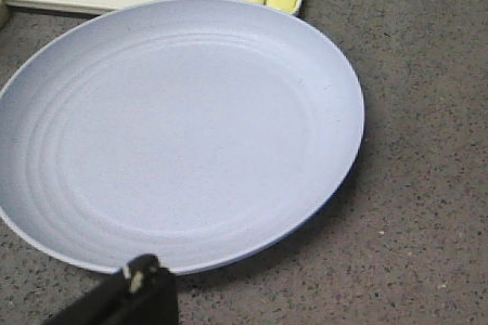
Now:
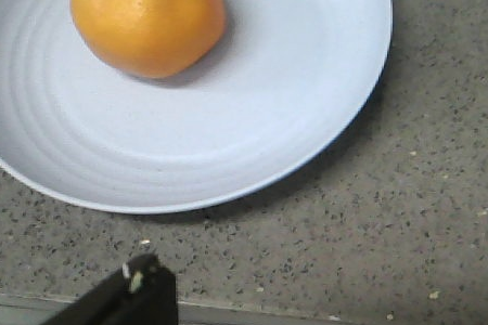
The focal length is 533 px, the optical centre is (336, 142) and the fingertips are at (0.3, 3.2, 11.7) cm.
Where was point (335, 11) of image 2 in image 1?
[316, 111]
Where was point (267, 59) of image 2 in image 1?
[255, 149]
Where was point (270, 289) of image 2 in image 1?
out of view
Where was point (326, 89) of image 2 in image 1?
[306, 175]
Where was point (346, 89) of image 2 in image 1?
[323, 175]
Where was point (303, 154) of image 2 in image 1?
[283, 229]
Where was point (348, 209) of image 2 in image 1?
[323, 281]
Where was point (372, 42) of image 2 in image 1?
[347, 137]
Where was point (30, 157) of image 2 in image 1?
[39, 228]
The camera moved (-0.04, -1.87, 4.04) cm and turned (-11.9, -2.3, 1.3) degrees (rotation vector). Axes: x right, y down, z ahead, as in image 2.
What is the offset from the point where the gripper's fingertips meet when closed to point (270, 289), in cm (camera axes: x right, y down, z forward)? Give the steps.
Same point in image 1: out of view, so can't triangulate
Depth ≈ 24.6 cm
Right of the camera = (x - centre x) * depth / focal length = (270 - 336) * 24.6 / 533 = -3.0 cm
Down from the camera = (y - centre y) * depth / focal length = (289 - 142) * 24.6 / 533 = 6.8 cm
From the fingertips = (right, down, depth) - fingertips = (-3.0, 6.8, 24.6) - (0.3, 3.2, 11.7) = (-3.3, 3.6, 12.9) cm
Would closing now pinch that exact spot? no
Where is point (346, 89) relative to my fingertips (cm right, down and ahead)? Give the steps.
Same point in image 1: (323, 175)
Lens distortion: small
With the camera's turn undone = (323, 175) rotated by (11.9, 2.3, -1.3) degrees = (344, 64)
Disparity in y = 64 - 89 = -25 px
Pixels from centre = 64 - 142 = -78 px
Depth = (focal length * move down - pixels from centre * move ahead) / disparity = (533 * (-1.87) - (-78) * 4.04) / (-25) = (-996.71 - (-315.12)) / (-25) = -681.59 / (-25) = 27.3 cm
Right of the camera = (x - centre x) * depth / focal length = (346 - 336) * 27.3 / 533 = 0.5 cm
Down from the camera = (y - centre y) * depth / focal length = (89 - 142) * 27.3 / 533 = -2.7 cm
From the fingertips = (right, down, depth) - fingertips = (0.5, -2.7, 27.3) - (0.3, 3.2, 11.7) = (0.2, -5.9, 15.6) cm
Would closing now pinch that exact spot? no
